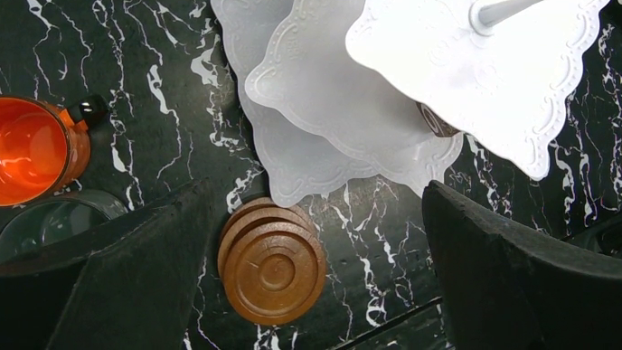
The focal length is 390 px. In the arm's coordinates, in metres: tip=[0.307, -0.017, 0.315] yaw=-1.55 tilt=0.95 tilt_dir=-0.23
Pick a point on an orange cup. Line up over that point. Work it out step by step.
Orange cup: at (17, 137)
Going straight down, the gripper lands at: (231, 160)
Gap right in the picture ≈ -0.198 m
Gap up in the picture ≈ 0.022 m
Picture right, in the arm's axes = (cos(yaw), sin(yaw)) = (cos(-1.55), sin(-1.55)) = (0.021, -1.000)
Picture up, in the arm's axes = (-sin(yaw), cos(yaw)) = (1.000, 0.021)
Move = gap right × picture right + gap up × picture up = -0.198 × (0.021, -1.000) + 0.022 × (1.000, 0.021) = (0.018, 0.198) m
Target = tip + move = (0.307, -0.017) + (0.018, 0.198) = (0.325, 0.181) m
Length of the move = √(0.018² + 0.198²) = 0.199 m
Lined up before moving (within 0.02 m)? 0.199 ≥ 0.02, so no
